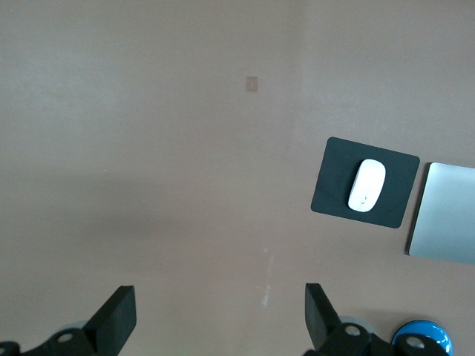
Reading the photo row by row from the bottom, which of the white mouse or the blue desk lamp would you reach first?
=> the blue desk lamp
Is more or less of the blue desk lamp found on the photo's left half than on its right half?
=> less
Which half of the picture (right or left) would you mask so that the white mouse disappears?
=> right
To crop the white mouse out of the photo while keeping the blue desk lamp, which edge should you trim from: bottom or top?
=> top
